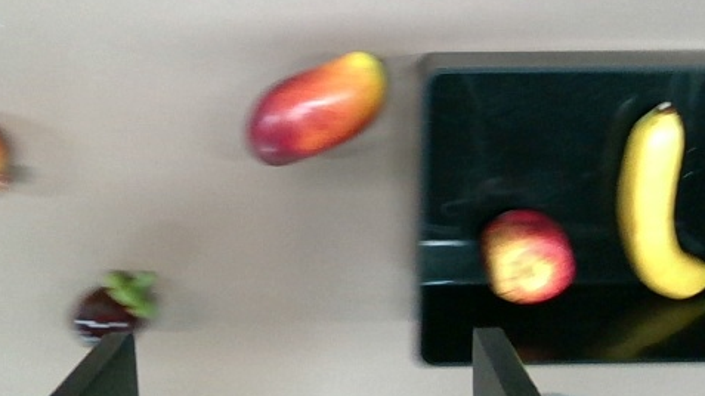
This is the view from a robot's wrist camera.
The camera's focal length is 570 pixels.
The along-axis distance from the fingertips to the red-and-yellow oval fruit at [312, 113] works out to 0.267 m.
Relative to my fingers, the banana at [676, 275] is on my right.
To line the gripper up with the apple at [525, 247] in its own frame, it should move 0.155 m right and 0.060 m down.
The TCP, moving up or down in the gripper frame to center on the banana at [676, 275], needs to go 0.095 m down.
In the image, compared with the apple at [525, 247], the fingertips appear lower.
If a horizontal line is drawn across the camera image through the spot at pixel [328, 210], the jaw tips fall below it.
